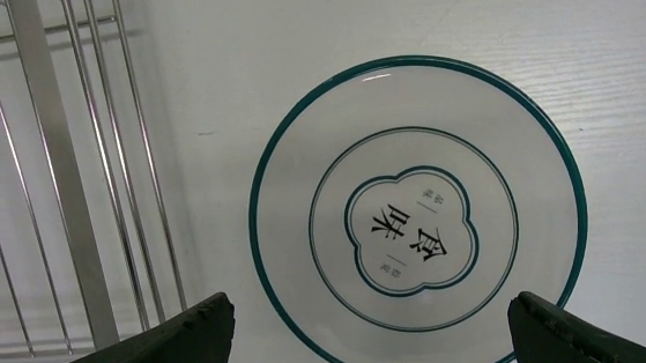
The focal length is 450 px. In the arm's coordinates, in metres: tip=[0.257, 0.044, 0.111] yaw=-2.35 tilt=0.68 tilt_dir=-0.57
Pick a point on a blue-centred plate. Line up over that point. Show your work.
Blue-centred plate: pixel (420, 198)
Spot straight below the gripper: (397, 238)
Offset right in the picture: about 0.012 m
Offset up in the picture: about 0.023 m
Picture right, in the arm's axes = (cos(yaw), sin(yaw)) = (cos(-2.35), sin(-2.35)) = (-0.703, -0.711)
Picture up, in the arm's axes = (-sin(yaw), cos(yaw)) = (0.711, -0.703)
Move = offset right * picture right + offset up * picture up = 0.012 * (-0.703, -0.711) + 0.023 * (0.711, -0.703) = (0.008, -0.025) m
Goal = tip + move = (0.257, 0.044) + (0.008, -0.025) = (0.265, 0.019) m
Distance to move = sqrt(0.008^2 + (-0.025)^2) = 0.026 m
Lined up to begin with (within 0.02 m)? 0.026 >= 0.02, so no
